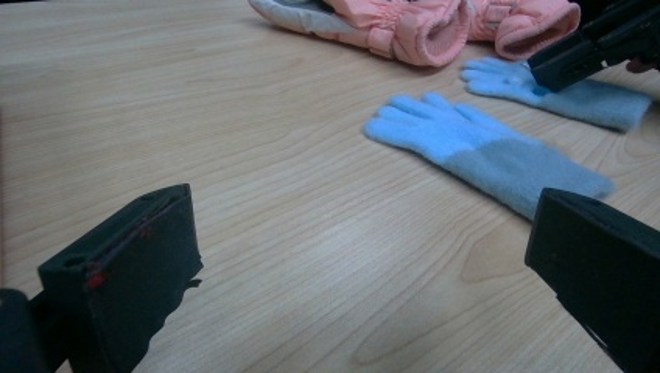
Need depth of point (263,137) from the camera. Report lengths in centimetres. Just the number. 20.8
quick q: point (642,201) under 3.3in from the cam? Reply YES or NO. NO
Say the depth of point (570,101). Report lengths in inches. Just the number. 9.9
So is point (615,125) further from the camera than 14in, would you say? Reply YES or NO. NO
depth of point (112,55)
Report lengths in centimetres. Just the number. 27.8
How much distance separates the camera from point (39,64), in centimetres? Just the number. 25.7
